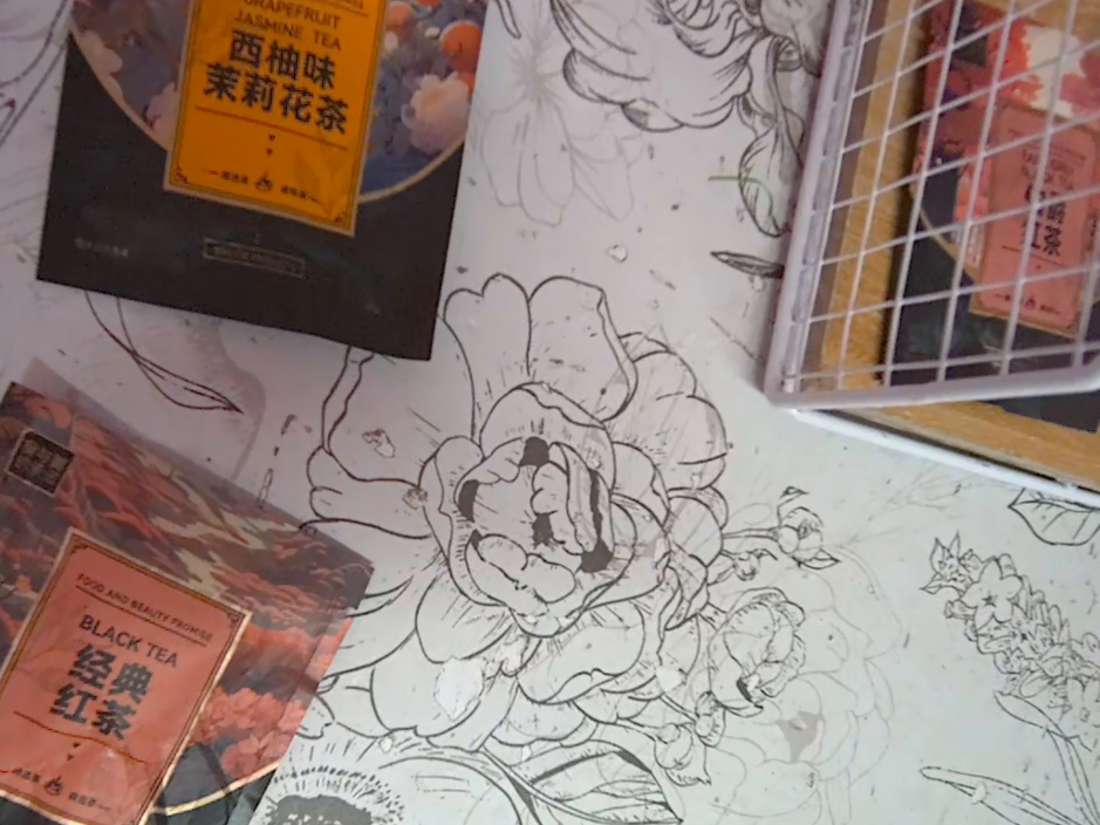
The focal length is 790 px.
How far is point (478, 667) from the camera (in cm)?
18.3
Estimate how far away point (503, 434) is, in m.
0.18
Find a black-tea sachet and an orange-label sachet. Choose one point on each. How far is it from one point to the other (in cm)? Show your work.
Black-tea sachet: at (97, 658), depth ≈ 15.3 cm
Orange-label sachet: at (273, 83), depth ≈ 15.7 cm
Difference in the image plane ≈ 11.1 cm
Depth difference = 15.7 - 15.3 = 0.4 cm
Total distance = sqrt(difference in the image plane^2 + depth difference^2) = sqrt(11.1^2 + 0.4^2) = 11.1 cm
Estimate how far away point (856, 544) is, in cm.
21.2
